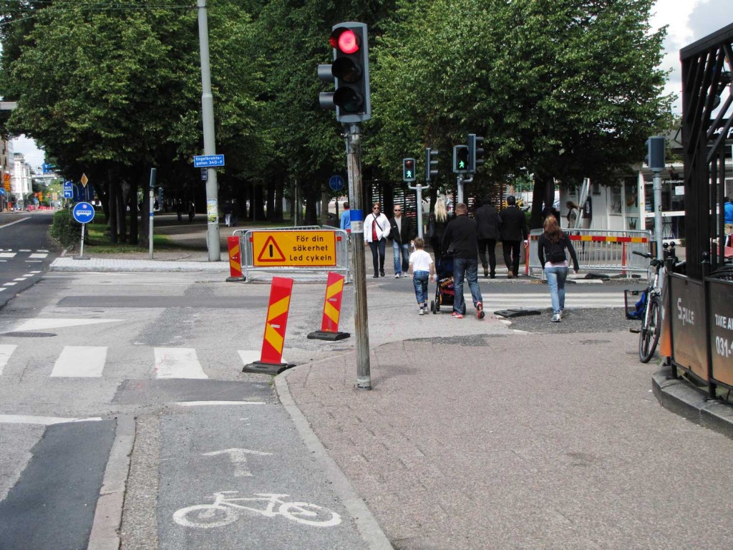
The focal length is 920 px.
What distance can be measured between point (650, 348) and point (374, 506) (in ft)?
19.1

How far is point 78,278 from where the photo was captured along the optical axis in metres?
21.5

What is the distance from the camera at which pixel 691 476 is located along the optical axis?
570 centimetres

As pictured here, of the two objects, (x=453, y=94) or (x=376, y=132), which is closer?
(x=453, y=94)

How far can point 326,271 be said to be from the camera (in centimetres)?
2083

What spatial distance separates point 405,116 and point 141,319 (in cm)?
1868

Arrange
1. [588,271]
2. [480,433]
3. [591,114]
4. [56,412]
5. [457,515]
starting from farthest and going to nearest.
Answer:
[591,114] > [588,271] > [56,412] > [480,433] > [457,515]

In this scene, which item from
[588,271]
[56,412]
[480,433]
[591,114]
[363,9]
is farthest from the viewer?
[363,9]

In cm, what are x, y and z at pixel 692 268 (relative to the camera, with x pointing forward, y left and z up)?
(816, -288, 6)

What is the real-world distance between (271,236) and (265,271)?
1.35m

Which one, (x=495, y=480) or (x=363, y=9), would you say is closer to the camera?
(x=495, y=480)

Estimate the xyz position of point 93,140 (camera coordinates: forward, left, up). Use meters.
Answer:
(29.81, 8.83, 4.34)

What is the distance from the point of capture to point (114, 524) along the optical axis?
496cm

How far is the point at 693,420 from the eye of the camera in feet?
23.8

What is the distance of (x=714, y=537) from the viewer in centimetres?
461

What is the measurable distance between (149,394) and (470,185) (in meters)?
26.3

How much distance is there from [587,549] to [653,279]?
256 inches

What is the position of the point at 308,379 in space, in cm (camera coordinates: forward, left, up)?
(955, 60, -109)

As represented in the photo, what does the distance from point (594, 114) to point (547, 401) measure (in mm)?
19513

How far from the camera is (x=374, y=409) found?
26.2 ft

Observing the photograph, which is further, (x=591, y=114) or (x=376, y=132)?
(x=376, y=132)

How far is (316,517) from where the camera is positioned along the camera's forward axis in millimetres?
5082

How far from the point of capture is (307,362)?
1099 cm
